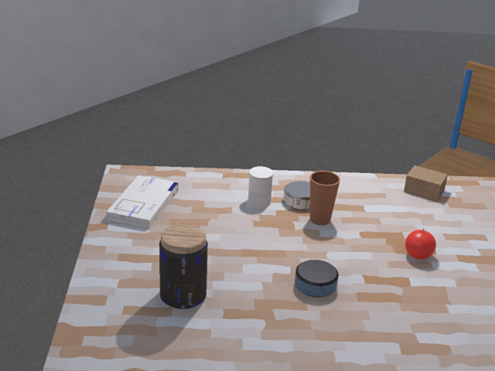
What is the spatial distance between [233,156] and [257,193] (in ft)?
7.550

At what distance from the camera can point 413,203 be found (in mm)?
1735

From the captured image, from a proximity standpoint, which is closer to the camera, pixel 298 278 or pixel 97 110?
pixel 298 278

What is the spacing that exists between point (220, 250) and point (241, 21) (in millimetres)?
4004

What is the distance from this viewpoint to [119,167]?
182.0cm

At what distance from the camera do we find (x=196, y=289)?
1.332m

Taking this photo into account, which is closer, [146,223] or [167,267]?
[167,267]

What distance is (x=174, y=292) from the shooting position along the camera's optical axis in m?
1.327

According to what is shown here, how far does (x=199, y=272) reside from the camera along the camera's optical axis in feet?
4.323

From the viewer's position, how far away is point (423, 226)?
1.649 meters

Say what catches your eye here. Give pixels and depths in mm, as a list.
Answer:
- cup (322, 196): 1584 mm

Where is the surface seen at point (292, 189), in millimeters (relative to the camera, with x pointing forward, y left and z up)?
(1694, -107, -10)

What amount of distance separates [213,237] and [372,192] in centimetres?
44.5

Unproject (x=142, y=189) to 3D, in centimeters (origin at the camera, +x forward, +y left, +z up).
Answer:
(168.1, 24.5, -1.0)

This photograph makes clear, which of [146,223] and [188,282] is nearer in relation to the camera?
[188,282]

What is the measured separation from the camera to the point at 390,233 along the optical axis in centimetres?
161.6

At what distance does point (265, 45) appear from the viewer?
5.606 metres

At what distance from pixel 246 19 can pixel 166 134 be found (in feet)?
5.169
